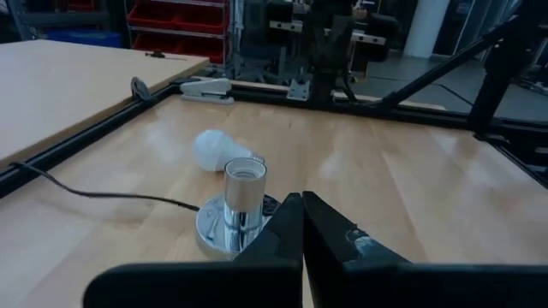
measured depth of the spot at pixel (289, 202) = 95mm
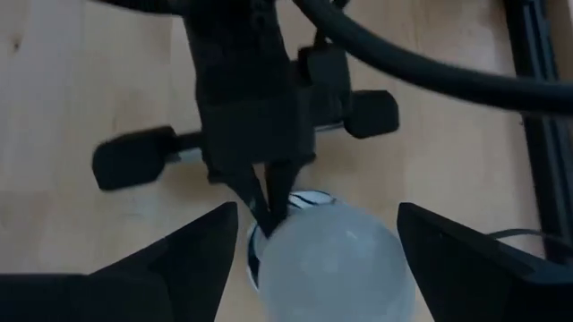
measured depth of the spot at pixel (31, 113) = 250mm
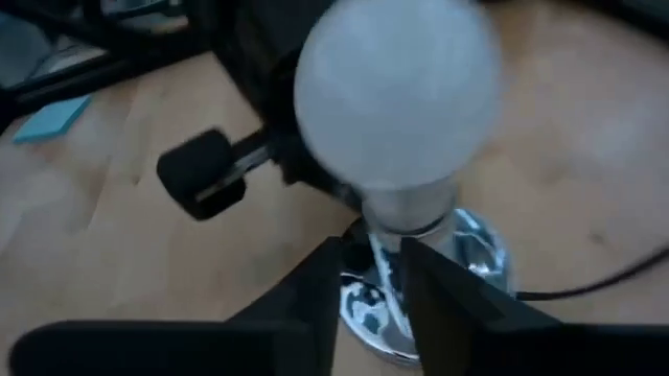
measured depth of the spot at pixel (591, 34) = 306mm
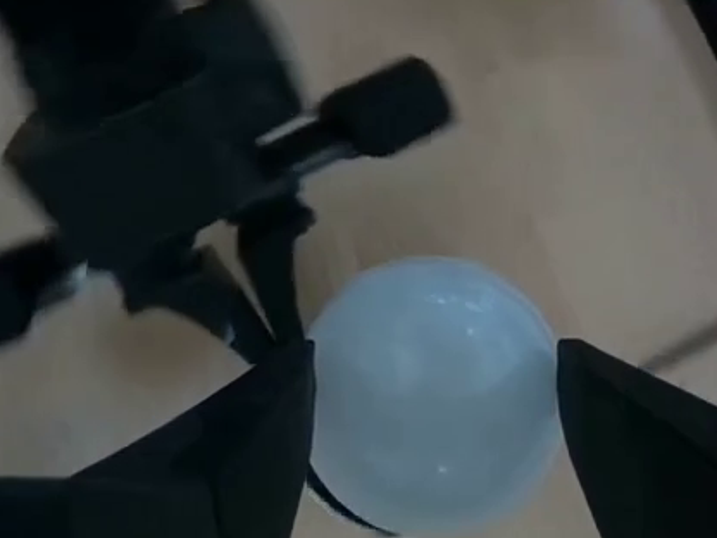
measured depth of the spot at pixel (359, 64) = 286mm
